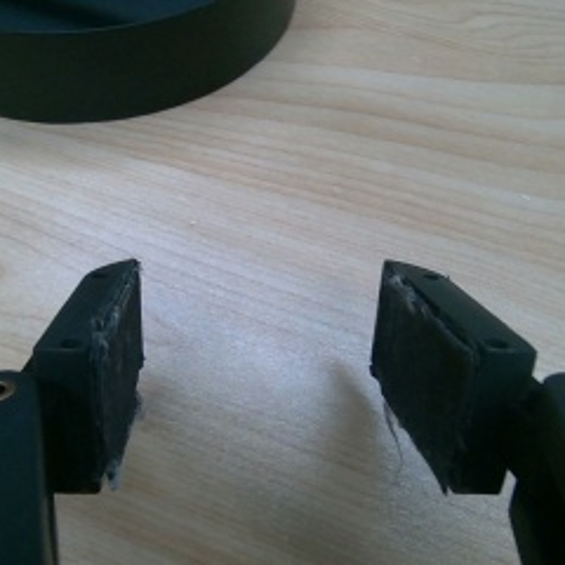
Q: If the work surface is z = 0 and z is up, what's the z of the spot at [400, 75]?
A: 0.000 m
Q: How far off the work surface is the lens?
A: 0.109 m
